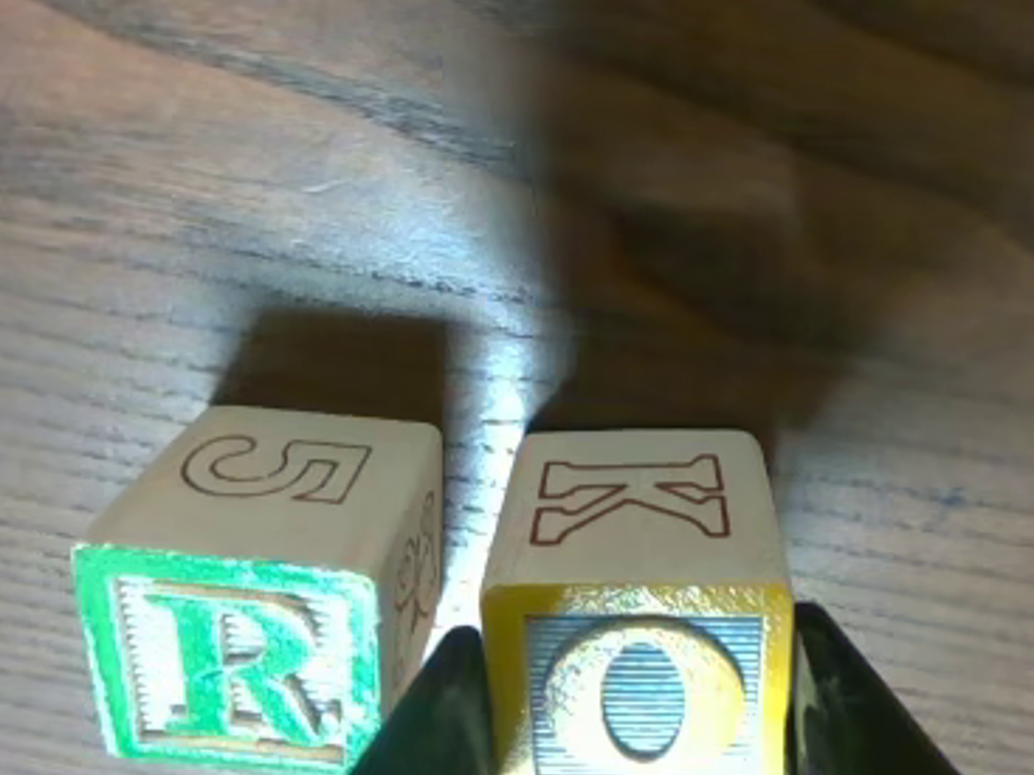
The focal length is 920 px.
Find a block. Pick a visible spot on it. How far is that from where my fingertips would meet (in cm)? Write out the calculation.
Where the fingertips would meet: pixel (611, 695), depth ≈ 9.5 cm
Block: pixel (257, 565), depth ≈ 8.7 cm
Ahead = object depth − fingertip depth = 8.7 − 9.5 = -0.8 cm
Right of the fingertips ≈ -3.4 cm
Down from the fingertips ≈ -1.5 cm
Distance = √(ahead² + right² + down²) = √((-0.8)² + (-3.4)² + (-1.5)²) = 3.8 cm
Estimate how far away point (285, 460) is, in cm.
10.2
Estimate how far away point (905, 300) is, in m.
0.105
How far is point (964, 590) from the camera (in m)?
0.120
